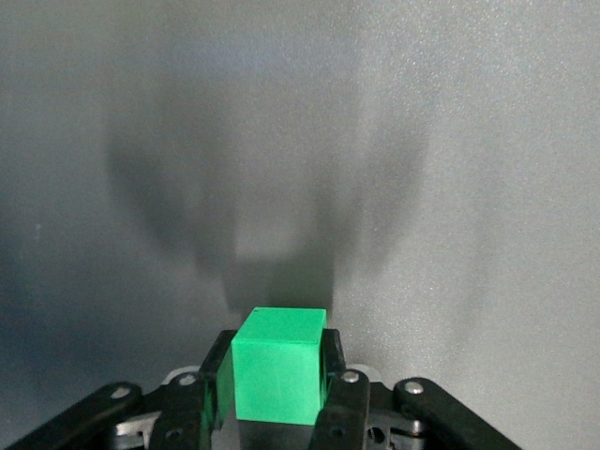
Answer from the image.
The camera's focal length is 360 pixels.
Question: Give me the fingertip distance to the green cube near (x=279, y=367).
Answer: 3.4 centimeters

